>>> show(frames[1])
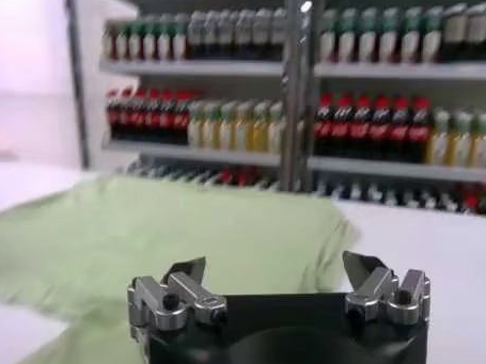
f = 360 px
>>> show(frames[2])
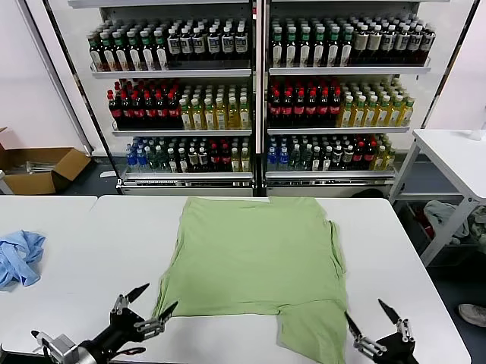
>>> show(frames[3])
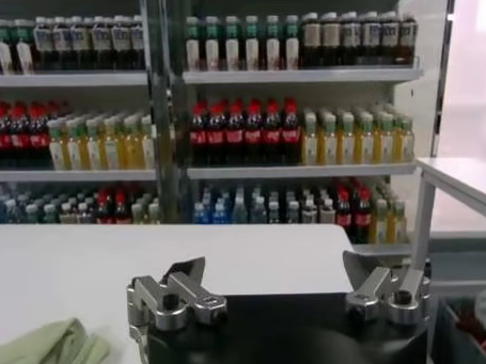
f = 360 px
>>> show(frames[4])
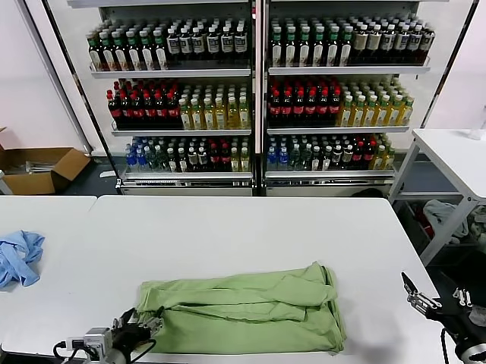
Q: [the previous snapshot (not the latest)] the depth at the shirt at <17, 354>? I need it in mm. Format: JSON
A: {"estimate_mm": 374}
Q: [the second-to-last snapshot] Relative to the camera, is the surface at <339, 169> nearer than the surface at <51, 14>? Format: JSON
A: {"estimate": true}
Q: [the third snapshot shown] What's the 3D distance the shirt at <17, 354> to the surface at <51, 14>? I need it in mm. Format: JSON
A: {"estimate_mm": 1606}
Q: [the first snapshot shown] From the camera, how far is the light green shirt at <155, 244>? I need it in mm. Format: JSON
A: {"estimate_mm": 402}
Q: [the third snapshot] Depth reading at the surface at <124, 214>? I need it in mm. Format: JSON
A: {"estimate_mm": 1451}
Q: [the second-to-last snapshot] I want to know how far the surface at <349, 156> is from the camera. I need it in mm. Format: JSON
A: {"estimate_mm": 1336}
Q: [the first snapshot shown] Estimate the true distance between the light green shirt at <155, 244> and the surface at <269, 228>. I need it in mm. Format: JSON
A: {"estimate_mm": 135}
